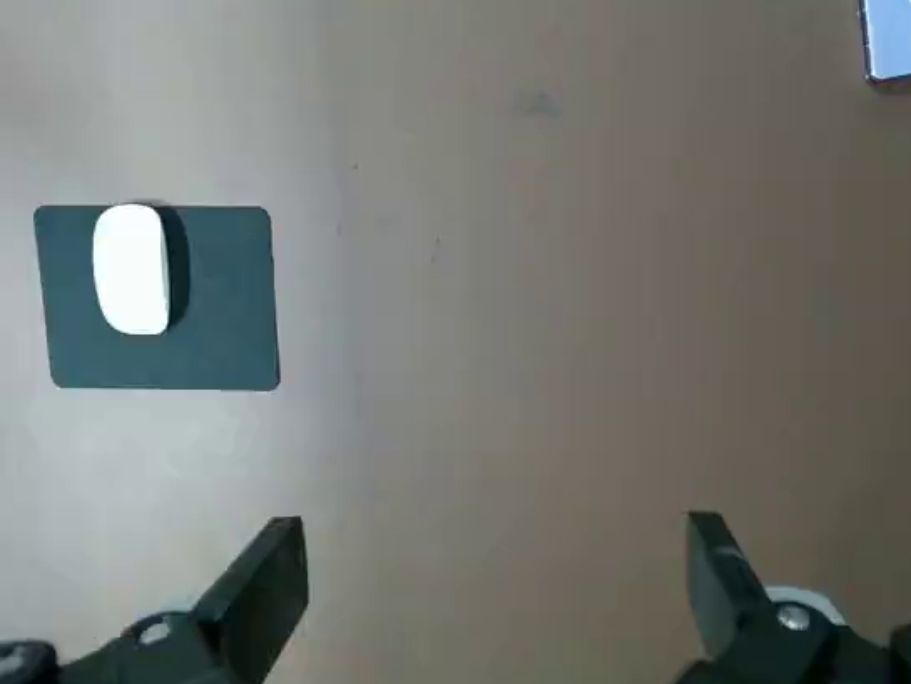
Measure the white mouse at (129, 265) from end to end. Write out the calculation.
Real span ≈ 11.1 cm
Edge pixels: (126, 204), (134, 333)
Apparent span = √((134 - 126)² + (333 - 204)²) = 129 px
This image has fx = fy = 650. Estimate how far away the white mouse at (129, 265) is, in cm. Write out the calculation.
Depth = focal length × real span / apparent span = 650 × 11.1 / 129 = 55.9 cm
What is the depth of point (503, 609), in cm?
60.4
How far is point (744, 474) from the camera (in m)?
0.580
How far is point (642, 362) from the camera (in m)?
0.567
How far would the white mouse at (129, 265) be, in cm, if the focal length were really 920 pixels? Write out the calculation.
Depth = focal length × real span / apparent span = 920 × 11.1 / 129 = 79.2 cm
